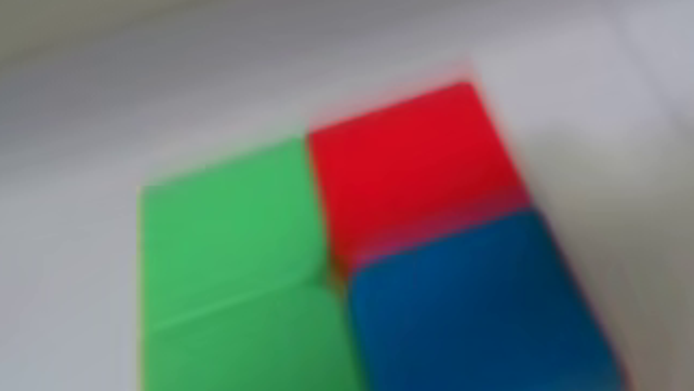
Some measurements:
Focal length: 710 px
Operator: closest to cam between the surface at x=130, y=59 and the surface at x=545, y=176? Tell me briefly.
Robot: It looks like the surface at x=545, y=176 is nearer.
Operator: What's the depth of the surface at x=468, y=5 in this frame? Use meters. Roughly is fine. Tell me briefly.
Robot: Somewhere near 0.21 m.
Operator: dist the surface at x=545, y=76 to the surface at x=184, y=199? Use meters. Roughly is fine. Tell me briefly.
Robot: About 0.11 m apart.
Operator: Which is further into the scene, the surface at x=184, y=199 or the surface at x=545, y=76? Tell me briefly.
Robot: The surface at x=545, y=76.
Operator: Give me the depth of the surface at x=511, y=81. Use meters. Roughly is fine. Tell me briefly.
Robot: It's 0.18 m away.
Operator: Where along the depth axis is the surface at x=394, y=68, counting from the camera? Use meters. Roughly is fine. Tell me briefly.
Robot: It's roughly 0.20 m from the lens.
Operator: Work out how far the surface at x=511, y=81 is from the surface at x=130, y=59. Use meters. Roughly is fine. Tell me briefly.
Robot: approx 0.12 m
Operator: Give an estimate of the distance between the surface at x=394, y=68 and the surface at x=545, y=176. Use meters. Roughly is fine. Tell me briefly.
Robot: I get 0.06 m.
